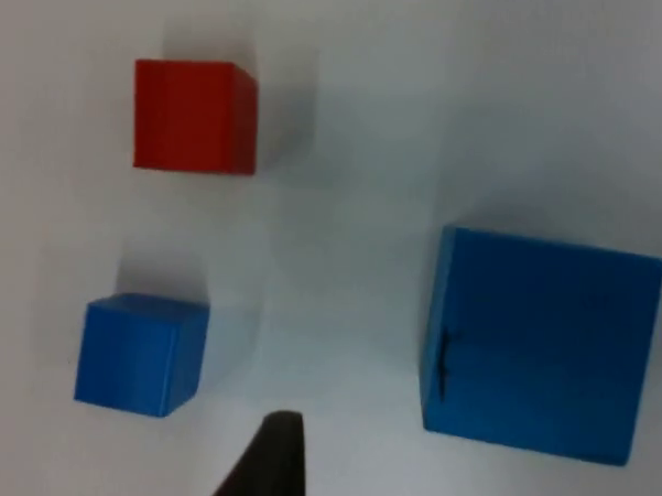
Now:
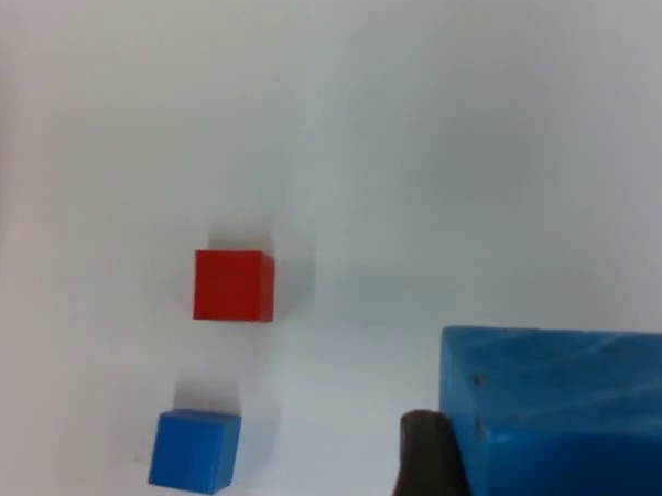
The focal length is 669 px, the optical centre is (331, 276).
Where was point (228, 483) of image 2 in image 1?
[190, 396]
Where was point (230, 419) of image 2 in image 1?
[192, 312]
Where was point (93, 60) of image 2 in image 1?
out of view
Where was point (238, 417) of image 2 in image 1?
[205, 308]
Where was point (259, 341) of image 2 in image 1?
[234, 203]
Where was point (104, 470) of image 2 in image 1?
[24, 370]
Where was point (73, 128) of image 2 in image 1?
out of view
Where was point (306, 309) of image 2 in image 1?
[303, 159]
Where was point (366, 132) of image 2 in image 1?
out of view
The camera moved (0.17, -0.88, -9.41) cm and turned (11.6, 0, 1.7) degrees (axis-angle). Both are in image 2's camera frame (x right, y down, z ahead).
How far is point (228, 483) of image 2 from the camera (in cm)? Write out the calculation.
In image 1: (190, 396)
Lens distortion: small
Without the rotation = (190, 396) rotated by (-11.6, 0, -1.7) degrees = (187, 548)
Disparity in y = 548 - 483 = 65 px
Pixels from centre = 548 - 276 = 272 px
Depth = (focal length * move down - pixels from centre * move ahead) / disparity = (669 * (-0.88) - 272 * (-9.41)) / 65 = (-588.72 - (-2559.52)) / 65 = 1970.8 / 65 = 30.3 cm
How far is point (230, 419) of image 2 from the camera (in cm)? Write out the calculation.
In image 1: (192, 312)
Lens distortion: small
Without the rotation = (192, 312) rotated by (-11.6, 0, -1.7) degrees = (191, 456)
Disparity in x = 191 - 230 = -39 px
Pixels from centre = 191 - 331 = -140 px
Depth = (focal length * move right - pixels from centre * move ahead) / disparity = (669 * 0.17 - (-140) * (-9.41)) / (-39) = (113.73 - 1317.4) / (-39) = -1203.67 / (-39) = 30.9 cm
